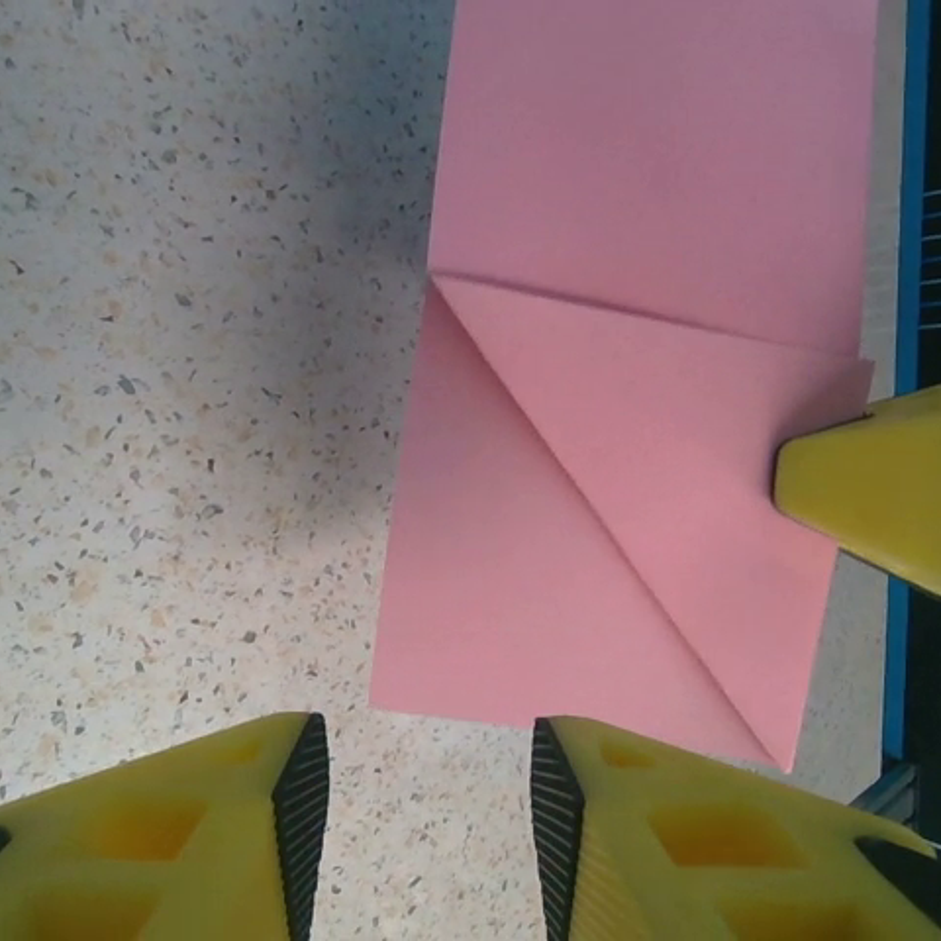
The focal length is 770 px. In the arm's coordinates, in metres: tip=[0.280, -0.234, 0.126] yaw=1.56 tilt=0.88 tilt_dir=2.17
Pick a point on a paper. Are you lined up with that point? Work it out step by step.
Paper: pixel (647, 246)
Going straight down, the gripper lands at: (82, 609)
Error right in the picture ≈ 0.079 m
Error up in the picture ≈ 0.080 m
Picture right, in the arm's axes = (cos(yaw), sin(yaw)) = (cos(1.56), sin(1.56)) = (0.011, 1.000)
Picture up, in the arm's axes = (-sin(yaw), cos(yaw)) = (-1.000, 0.011)
Move = error right × picture right + error up × picture up = 0.079 × (0.011, 1.000) + 0.080 × (-1.000, 0.011) = (-0.079, 0.080) m
Target = tip + move = (0.280, -0.234) + (-0.079, 0.080) = (0.201, -0.154) m
Distance to move = √((-0.079)² + 0.080²) = 0.112 m
Lined up (within 0.02 m)? 0.112 ≥ 0.02, so no
